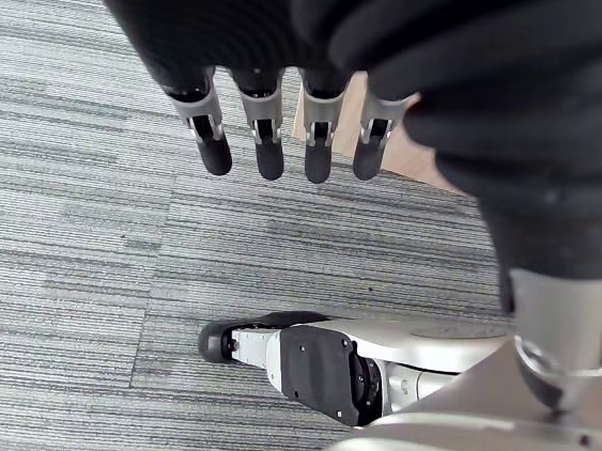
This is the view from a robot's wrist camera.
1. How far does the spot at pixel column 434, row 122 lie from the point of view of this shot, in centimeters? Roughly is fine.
5 centimeters
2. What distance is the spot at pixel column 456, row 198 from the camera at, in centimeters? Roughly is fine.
57 centimeters
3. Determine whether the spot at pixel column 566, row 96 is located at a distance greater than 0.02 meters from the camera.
Yes
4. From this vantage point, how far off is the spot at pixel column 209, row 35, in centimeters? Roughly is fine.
6 centimeters
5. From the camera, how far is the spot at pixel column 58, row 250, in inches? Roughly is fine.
19 inches
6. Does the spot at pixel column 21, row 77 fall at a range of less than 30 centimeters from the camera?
No
